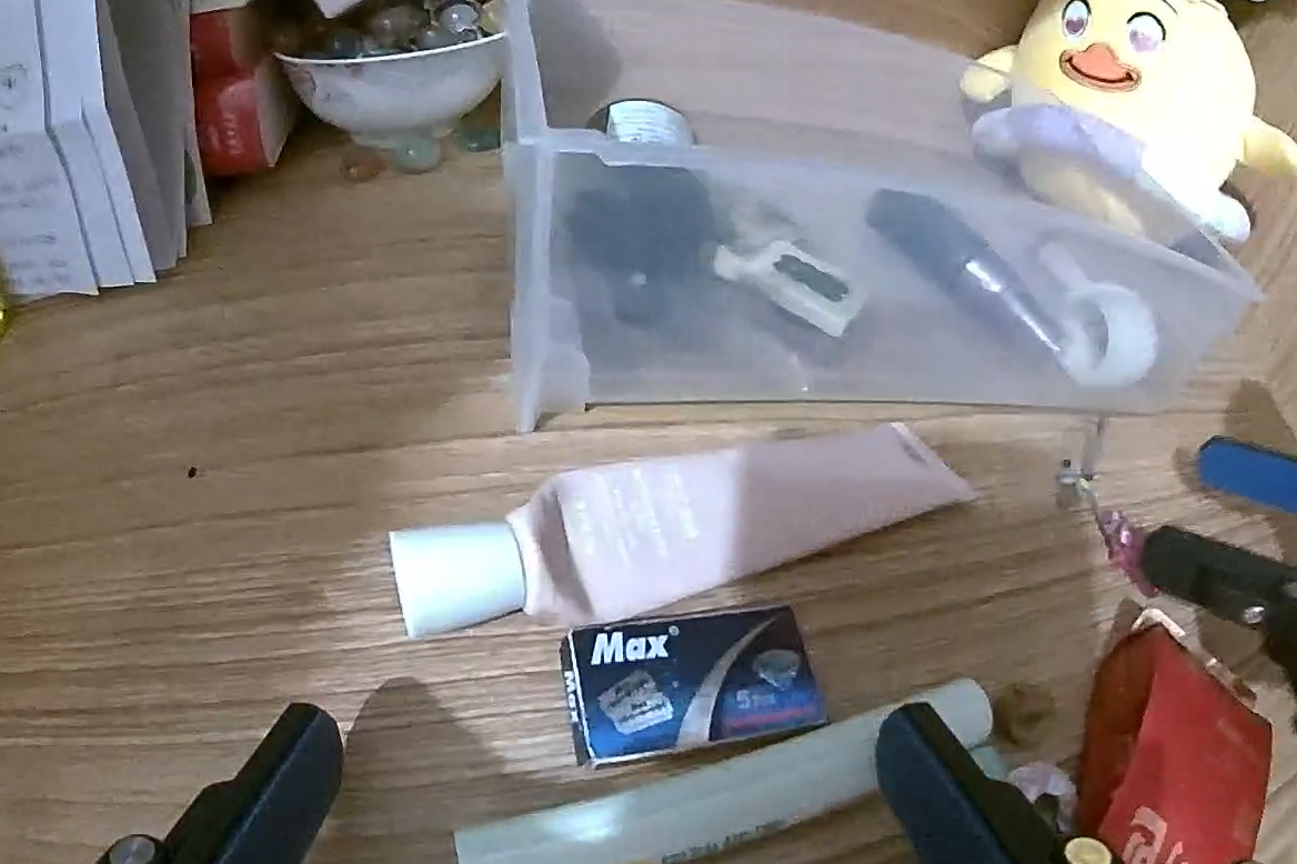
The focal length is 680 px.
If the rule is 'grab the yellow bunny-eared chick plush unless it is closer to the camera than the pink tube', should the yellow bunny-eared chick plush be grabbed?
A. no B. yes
B. yes
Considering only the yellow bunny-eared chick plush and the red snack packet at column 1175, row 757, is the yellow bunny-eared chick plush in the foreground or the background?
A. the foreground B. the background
B. the background
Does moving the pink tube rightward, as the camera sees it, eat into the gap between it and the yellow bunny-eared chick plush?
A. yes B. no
A. yes
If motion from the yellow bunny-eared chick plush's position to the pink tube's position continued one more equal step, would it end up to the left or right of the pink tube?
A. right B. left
B. left
